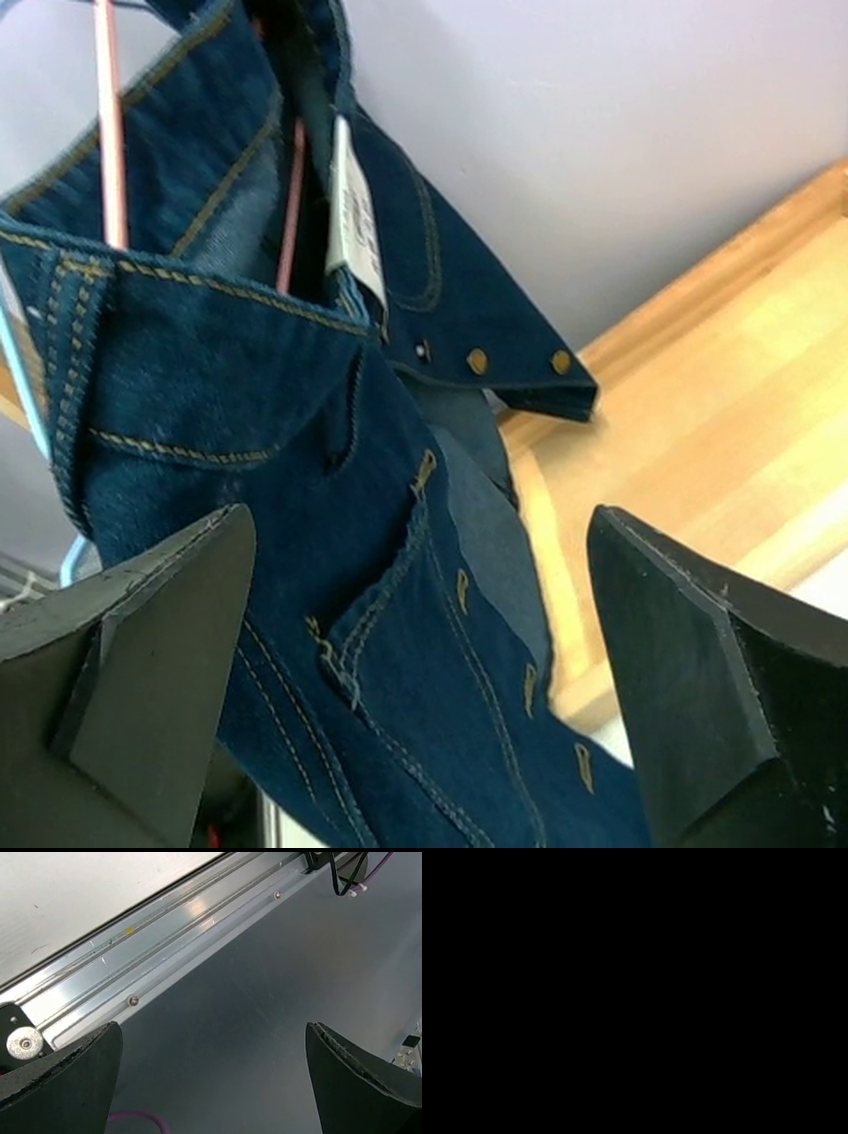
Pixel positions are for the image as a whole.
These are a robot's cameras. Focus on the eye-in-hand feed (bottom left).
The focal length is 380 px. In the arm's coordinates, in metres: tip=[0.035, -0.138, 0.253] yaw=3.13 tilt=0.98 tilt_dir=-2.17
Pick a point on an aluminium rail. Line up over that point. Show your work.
Aluminium rail: at (163, 958)
Going straight down, the gripper lands at: (52, 977)
Error right in the picture ≈ 0.116 m
Error up in the picture ≈ 0.014 m
Picture right, in the arm's axes = (cos(yaw), sin(yaw)) = (cos(3.13), sin(3.13)) = (-1.000, 0.012)
Picture up, in the arm's axes = (-sin(yaw), cos(yaw)) = (-0.012, -1.000)
Move = error right × picture right + error up × picture up = 0.116 × (-1.000, 0.012) + 0.014 × (-0.012, -1.000) = (-0.116, -0.013) m
New position = tip + move = (0.035, -0.138) + (-0.116, -0.013) = (-0.081, -0.151) m
Distance to move = √((-0.116)² + (-0.013)²) = 0.117 m
Lined up to begin with (within 0.02 m)? 0.117 ≥ 0.02, so no
